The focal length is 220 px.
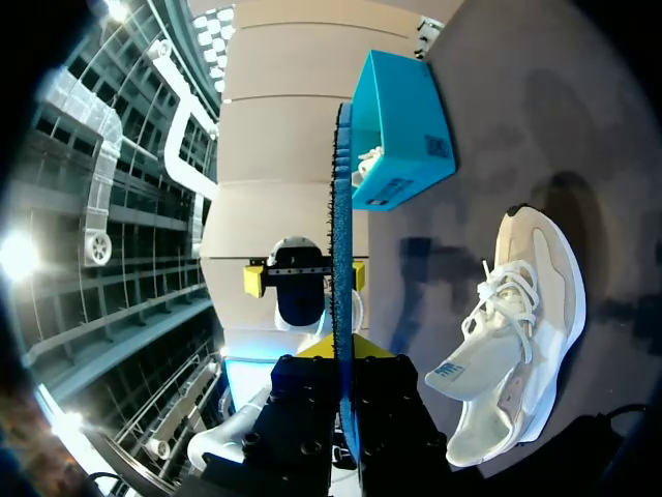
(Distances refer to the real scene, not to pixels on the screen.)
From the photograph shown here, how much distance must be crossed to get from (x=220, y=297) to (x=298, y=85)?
1.969 m

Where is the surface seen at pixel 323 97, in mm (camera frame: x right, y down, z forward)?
(-195, -1386, 1556)

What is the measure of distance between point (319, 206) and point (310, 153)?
49.1 centimetres

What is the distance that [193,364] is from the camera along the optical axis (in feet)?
17.014

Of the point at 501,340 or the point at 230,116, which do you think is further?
the point at 230,116

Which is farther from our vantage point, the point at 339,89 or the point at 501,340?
the point at 339,89

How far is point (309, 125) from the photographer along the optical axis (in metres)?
1.639

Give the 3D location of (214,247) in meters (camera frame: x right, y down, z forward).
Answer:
(-1.004, -0.053, 1.460)

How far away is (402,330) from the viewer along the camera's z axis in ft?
1.854

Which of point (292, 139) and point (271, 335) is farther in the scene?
point (271, 335)

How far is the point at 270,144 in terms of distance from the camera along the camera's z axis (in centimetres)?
163.9

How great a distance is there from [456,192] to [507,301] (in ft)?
0.803

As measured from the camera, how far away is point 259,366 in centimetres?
167.4

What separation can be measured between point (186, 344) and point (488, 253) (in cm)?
763.8

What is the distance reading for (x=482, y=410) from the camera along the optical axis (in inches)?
6.61

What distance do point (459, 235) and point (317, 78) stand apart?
1949 mm

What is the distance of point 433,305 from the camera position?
1.370 feet

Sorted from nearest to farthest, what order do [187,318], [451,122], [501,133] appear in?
[501,133]
[451,122]
[187,318]

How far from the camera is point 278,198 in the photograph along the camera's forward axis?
171.4 cm

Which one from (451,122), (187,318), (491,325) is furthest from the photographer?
(187,318)

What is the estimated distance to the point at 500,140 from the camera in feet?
0.709

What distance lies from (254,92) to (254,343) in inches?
90.92

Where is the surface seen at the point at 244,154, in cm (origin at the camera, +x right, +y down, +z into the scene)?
(-88.6, -88.0, 162.7)
